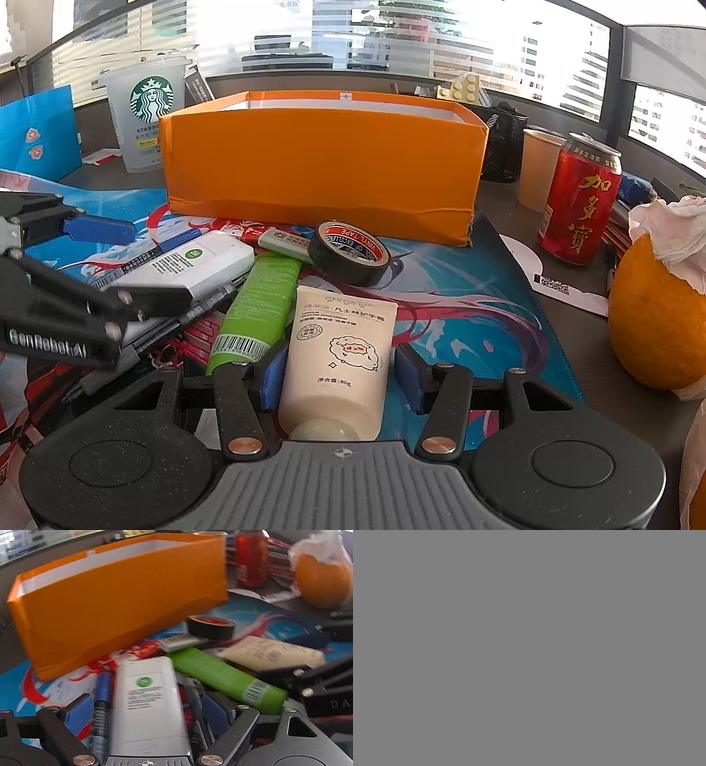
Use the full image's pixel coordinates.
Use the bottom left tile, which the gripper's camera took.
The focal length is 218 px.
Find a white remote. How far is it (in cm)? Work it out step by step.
Location: (148, 705)
Endpoints: (112, 707), (182, 705)
Span in the image = sqrt((182 - 112)^2 + (707 - 705)^2) = 70 px
True span: about 5.4 cm
Distance from the camera = focal length * true span / span in the image = 218 * 5.4 / 70 = 16.8 cm
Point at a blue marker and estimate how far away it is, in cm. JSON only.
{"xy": [101, 699], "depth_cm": 17.8}
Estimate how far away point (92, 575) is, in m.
0.203
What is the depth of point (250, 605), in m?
0.304
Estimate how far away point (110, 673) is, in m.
0.221
